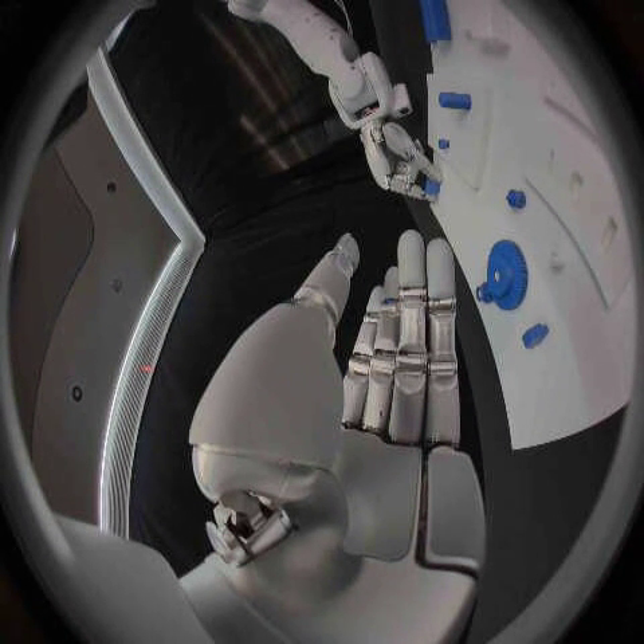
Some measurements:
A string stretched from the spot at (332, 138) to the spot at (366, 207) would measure 0.482 metres.
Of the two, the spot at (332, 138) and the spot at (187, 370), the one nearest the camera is the spot at (187, 370).
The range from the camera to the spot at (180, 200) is 1.182 metres.
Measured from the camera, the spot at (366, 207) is 1.069 metres away.
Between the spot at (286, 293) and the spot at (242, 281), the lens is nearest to the spot at (286, 293).
